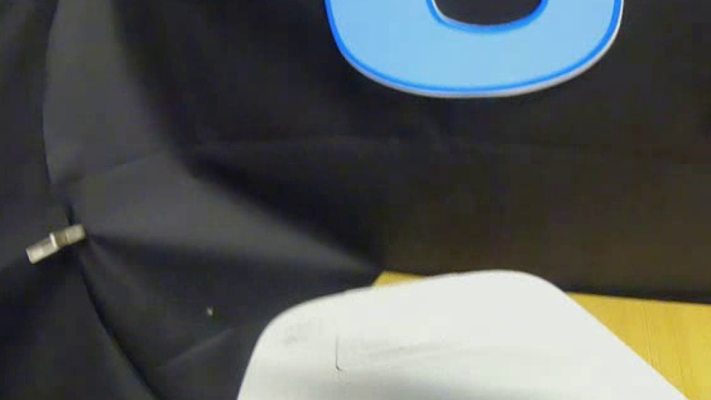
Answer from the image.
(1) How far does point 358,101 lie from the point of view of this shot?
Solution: Looks like 448 mm.
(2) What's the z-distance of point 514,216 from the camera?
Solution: Roughly 468 mm from the viewpoint.
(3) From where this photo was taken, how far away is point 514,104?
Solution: Approximately 378 mm.
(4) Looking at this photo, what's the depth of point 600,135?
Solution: 355 mm.
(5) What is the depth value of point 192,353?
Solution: It's about 669 mm away.
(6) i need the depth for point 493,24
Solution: It's roughly 340 mm from the lens.
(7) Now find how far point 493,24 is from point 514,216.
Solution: I'd say 263 mm.
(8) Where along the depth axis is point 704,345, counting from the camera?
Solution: Roughly 361 mm.
